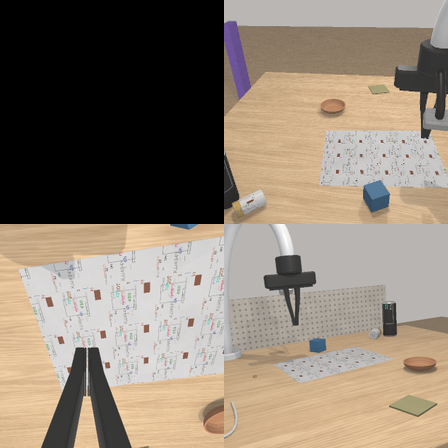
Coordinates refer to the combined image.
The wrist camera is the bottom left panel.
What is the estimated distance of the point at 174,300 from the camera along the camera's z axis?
0.769 ft

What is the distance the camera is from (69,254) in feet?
0.61

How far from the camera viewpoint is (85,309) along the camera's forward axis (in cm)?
22.6

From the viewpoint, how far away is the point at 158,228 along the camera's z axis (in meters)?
0.18

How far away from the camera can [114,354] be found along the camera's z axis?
0.28 m

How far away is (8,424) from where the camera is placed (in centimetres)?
35.3

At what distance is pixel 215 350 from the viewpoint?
0.29 metres

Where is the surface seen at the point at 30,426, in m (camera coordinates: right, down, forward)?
(-0.163, 0.177, 0.363)

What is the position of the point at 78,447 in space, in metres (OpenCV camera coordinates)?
(-0.080, 0.249, 0.429)

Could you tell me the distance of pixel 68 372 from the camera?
0.29 metres

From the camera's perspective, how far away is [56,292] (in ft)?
0.68
